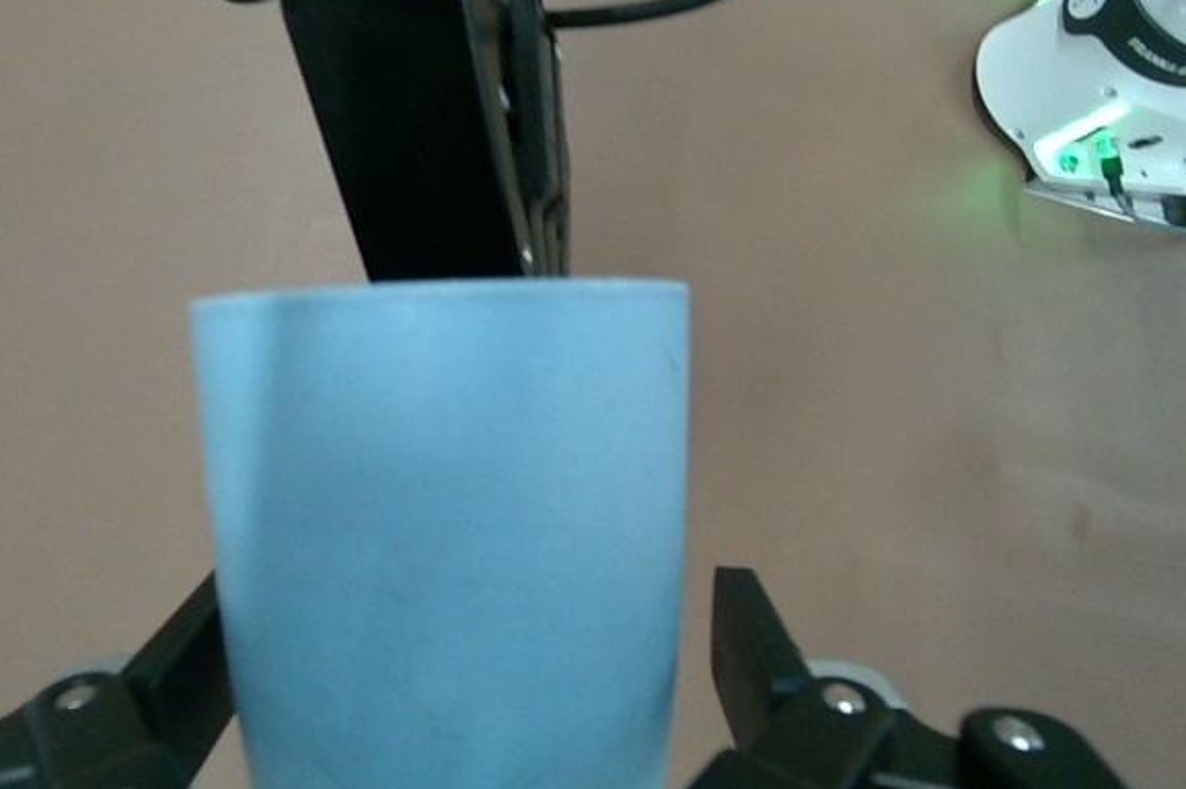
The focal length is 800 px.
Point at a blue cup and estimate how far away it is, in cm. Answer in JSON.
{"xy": [449, 461], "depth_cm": 9.6}
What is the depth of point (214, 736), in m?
0.130
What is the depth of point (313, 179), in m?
0.570
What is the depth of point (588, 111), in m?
0.626
